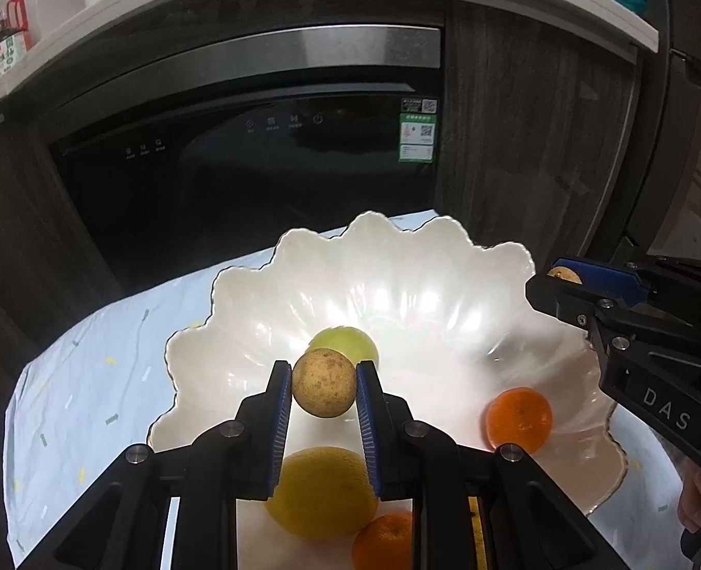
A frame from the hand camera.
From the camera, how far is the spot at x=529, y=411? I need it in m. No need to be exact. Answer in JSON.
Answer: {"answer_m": 0.16}
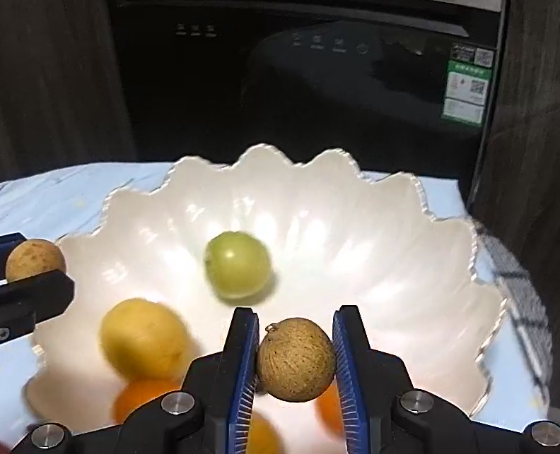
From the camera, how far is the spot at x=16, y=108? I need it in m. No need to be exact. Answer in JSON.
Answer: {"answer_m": 0.58}
